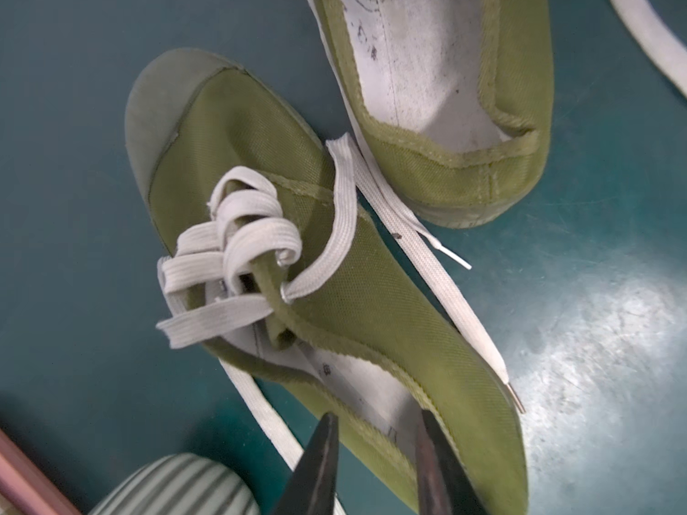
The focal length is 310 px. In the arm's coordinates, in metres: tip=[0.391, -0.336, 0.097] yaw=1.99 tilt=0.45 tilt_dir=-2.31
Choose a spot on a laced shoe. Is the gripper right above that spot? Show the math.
Laced shoe: pixel (251, 151)
Going straight down, the gripper lands at: (393, 378)
Gap right in the picture: about -0.065 m
Gap up in the picture: about 0.095 m
Picture right, in the arm's axes = (cos(yaw), sin(yaw)) = (cos(1.99), sin(1.99)) = (-0.407, 0.913)
Picture up, in the arm's axes = (-sin(yaw), cos(yaw)) = (-0.913, -0.407)
Move = gap right * picture right + gap up * picture up = -0.065 * (-0.407, 0.913) + 0.095 * (-0.913, -0.407) = (-0.060, -0.098) m
Target = tip + move = (0.391, -0.336) + (-0.060, -0.098) = (0.331, -0.434) m
Distance to move = sqrt((-0.060)^2 + (-0.098)^2) = 0.115 m
Lined up (within 0.02 m)? 0.115 >= 0.02, so no
